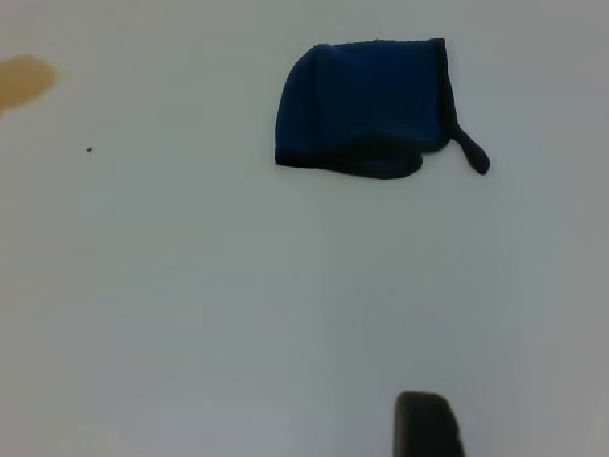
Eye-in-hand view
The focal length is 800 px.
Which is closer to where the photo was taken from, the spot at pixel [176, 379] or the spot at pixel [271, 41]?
The spot at pixel [176, 379].

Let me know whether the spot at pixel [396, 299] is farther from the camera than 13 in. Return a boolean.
True

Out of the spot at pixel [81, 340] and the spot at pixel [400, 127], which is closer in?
The spot at pixel [81, 340].

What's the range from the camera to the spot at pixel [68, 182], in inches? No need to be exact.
23 in.

